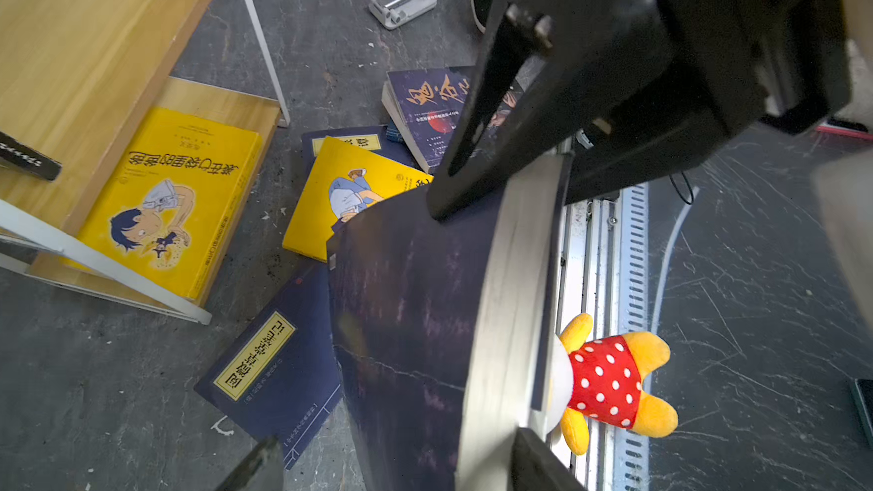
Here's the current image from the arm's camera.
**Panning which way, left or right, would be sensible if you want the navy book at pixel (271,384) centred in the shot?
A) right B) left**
B) left

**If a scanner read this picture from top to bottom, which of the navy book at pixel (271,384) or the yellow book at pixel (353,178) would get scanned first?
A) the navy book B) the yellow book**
B) the yellow book

